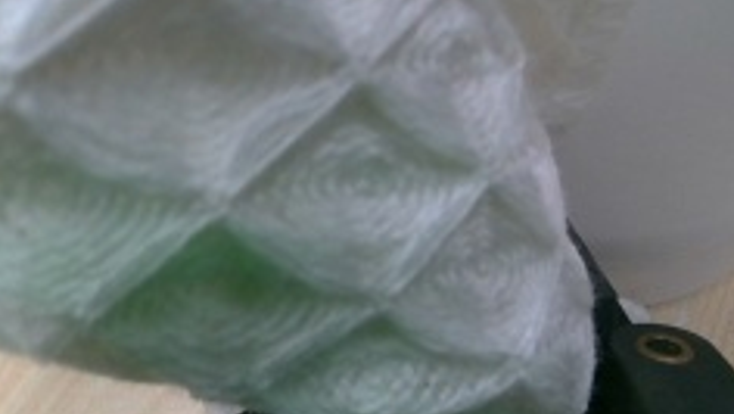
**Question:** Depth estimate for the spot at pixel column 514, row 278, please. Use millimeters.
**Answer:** Somewhere near 60 mm.

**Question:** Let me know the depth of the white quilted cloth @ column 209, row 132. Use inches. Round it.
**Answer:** The white quilted cloth @ column 209, row 132 sits about 2 in away.

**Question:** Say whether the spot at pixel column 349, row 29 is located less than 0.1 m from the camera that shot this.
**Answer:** Yes

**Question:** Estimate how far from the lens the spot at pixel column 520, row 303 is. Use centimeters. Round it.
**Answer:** The depth is 6 cm.

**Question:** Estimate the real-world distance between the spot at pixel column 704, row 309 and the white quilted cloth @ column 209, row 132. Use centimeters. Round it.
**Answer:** Estimated: 11 cm.

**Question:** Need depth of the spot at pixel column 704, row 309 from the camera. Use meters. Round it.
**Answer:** Close to 0.13 m.

